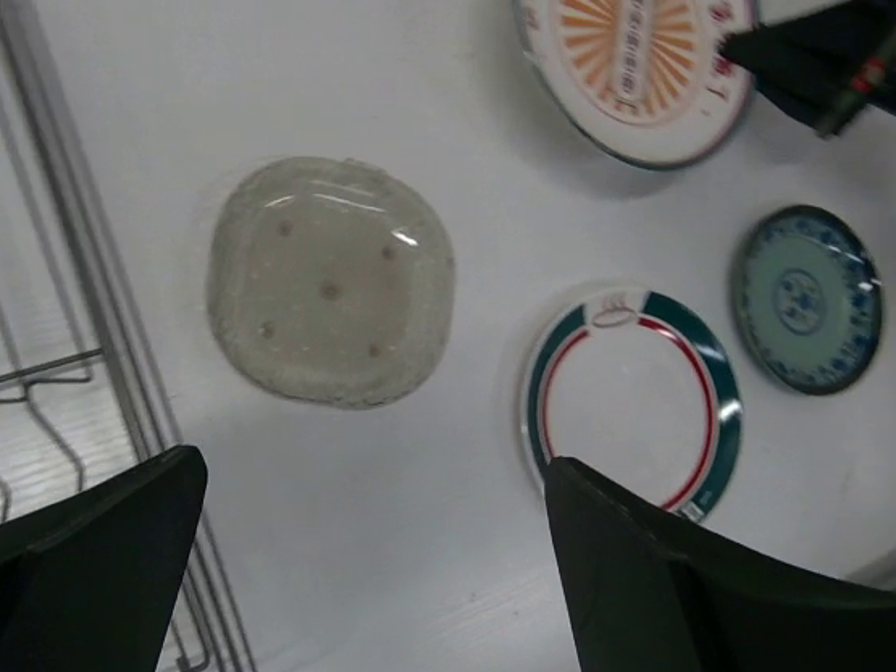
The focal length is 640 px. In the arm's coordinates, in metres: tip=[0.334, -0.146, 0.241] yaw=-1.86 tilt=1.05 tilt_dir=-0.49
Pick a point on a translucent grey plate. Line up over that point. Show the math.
Translucent grey plate: at (330, 278)
Where the gripper would land: (256, 472)
Offset right in the image ≈ 0.038 m
Offset up in the image ≈ 0.117 m
Image right, in the arm's axes = (cos(yaw), sin(yaw)) = (cos(-1.86), sin(-1.86)) = (-0.285, -0.958)
Image up, in the arm's axes = (-sin(yaw), cos(yaw)) = (0.958, -0.285)
Move = offset right × image right + offset up × image up = 0.038 × (-0.285, -0.958) + 0.117 × (0.958, -0.285) = (0.101, -0.070) m
New position = tip + move = (0.334, -0.146) + (0.101, -0.070) = (0.435, -0.216) m
Distance to move = √(0.101² + (-0.070)²) = 0.123 m
Lined up already (within 0.02 m)? 0.123 ≥ 0.02, so no
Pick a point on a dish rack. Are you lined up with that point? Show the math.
Dish rack: at (21, 388)
Where the gripper would land: (256, 472)
Offset right in the image ≈ -0.123 m
Offset up in the image ≈ 0.042 m
Image right, in the arm's axes = (cos(yaw), sin(yaw)) = (cos(-1.86), sin(-1.86)) = (-0.285, -0.958)
Image up, in the arm's axes = (-sin(yaw), cos(yaw)) = (0.958, -0.285)
Move = offset right × image right + offset up × image up = -0.123 × (-0.285, -0.958) + 0.042 × (0.958, -0.285) = (0.075, 0.106) m
New position = tip + move = (0.334, -0.146) + (0.075, 0.106) = (0.409, -0.040) m
Distance to move = √(0.075² + 0.106²) = 0.130 m
Lined up (within 0.02 m)? 0.130 ≥ 0.02, so no
